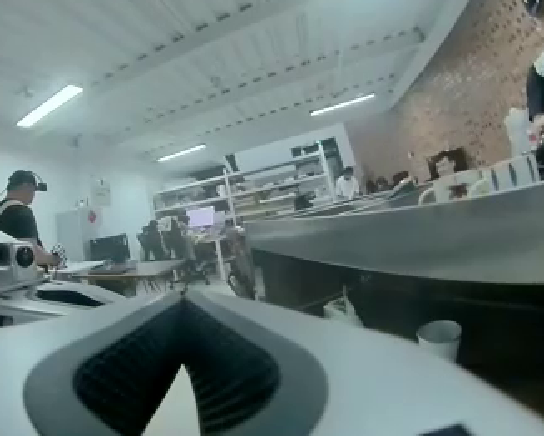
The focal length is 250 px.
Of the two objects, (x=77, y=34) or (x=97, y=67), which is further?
(x=97, y=67)

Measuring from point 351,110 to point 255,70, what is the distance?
1.985 metres

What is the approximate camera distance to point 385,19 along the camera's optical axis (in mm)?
2279

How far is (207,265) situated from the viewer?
389.5 centimetres

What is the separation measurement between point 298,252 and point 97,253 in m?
3.253

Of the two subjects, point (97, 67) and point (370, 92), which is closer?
point (97, 67)

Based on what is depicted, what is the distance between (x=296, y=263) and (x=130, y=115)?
3.389m

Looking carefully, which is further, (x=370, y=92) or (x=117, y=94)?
(x=370, y=92)

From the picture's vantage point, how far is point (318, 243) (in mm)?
456

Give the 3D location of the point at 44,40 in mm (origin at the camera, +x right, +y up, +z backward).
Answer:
(-1796, 1425, -1141)

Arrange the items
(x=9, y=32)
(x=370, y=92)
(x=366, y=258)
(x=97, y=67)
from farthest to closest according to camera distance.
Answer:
(x=370, y=92) > (x=97, y=67) > (x=9, y=32) > (x=366, y=258)

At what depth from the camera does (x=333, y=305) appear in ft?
2.141

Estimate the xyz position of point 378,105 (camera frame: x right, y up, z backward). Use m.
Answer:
(1.876, 1.770, -4.042)

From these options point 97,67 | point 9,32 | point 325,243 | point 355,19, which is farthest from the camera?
point 355,19

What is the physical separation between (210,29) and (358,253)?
7.563 ft

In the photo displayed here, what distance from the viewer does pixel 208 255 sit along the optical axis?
3.852 metres

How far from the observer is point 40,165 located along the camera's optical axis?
8.239 feet

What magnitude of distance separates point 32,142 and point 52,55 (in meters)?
1.831

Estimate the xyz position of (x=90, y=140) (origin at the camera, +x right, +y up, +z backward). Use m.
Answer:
(-2.960, 1.212, -3.274)

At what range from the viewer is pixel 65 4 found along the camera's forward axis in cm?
94.2

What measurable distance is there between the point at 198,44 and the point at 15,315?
241.9 cm

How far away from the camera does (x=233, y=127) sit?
13.146 feet

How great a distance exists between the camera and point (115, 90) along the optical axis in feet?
6.885
